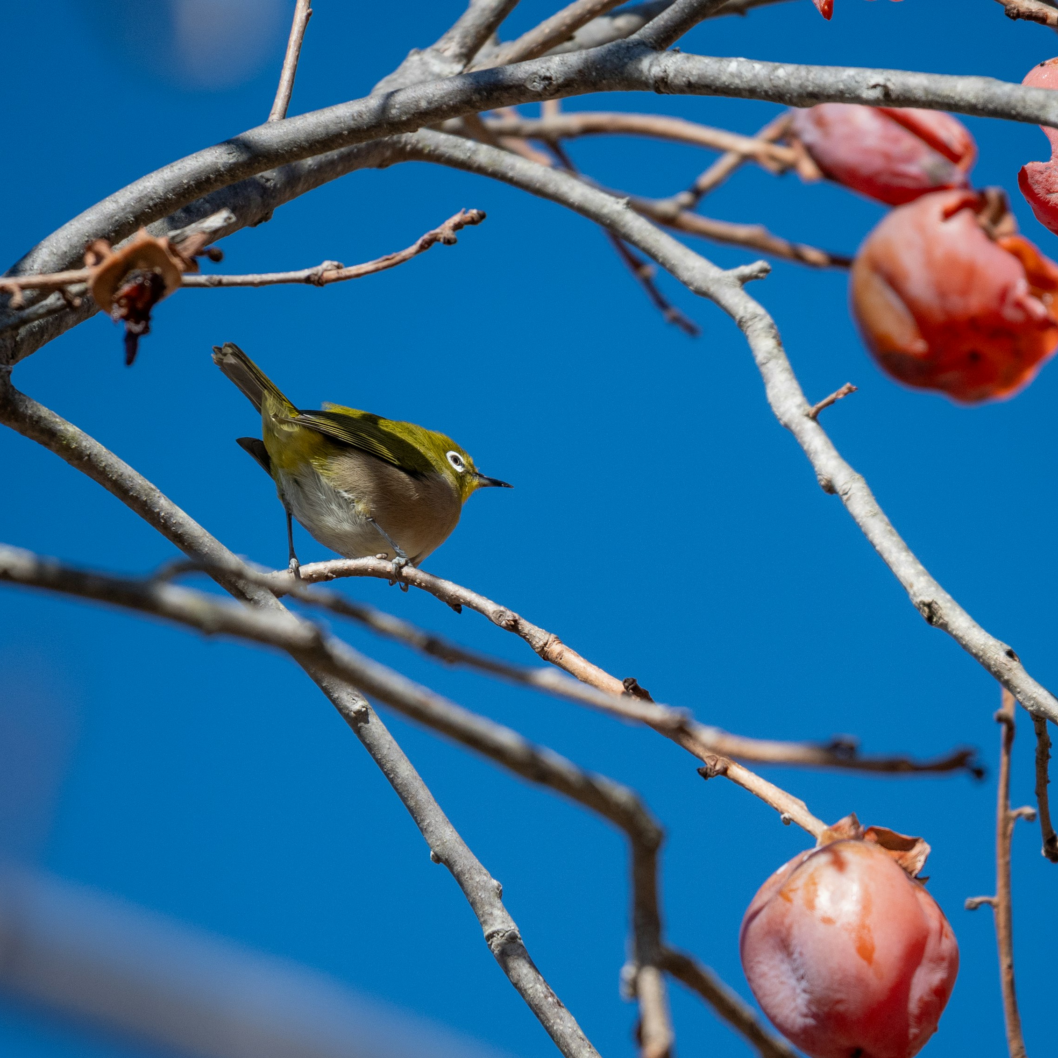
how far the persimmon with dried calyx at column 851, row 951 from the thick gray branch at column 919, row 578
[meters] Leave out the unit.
0.109
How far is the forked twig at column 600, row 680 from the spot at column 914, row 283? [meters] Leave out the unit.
0.159
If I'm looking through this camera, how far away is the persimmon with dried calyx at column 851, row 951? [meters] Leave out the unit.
0.481
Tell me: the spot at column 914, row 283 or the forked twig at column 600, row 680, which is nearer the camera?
spot at column 914, row 283
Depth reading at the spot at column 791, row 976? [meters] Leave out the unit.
0.492
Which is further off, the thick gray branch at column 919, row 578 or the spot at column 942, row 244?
thick gray branch at column 919, row 578
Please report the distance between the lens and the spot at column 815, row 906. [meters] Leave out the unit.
0.491
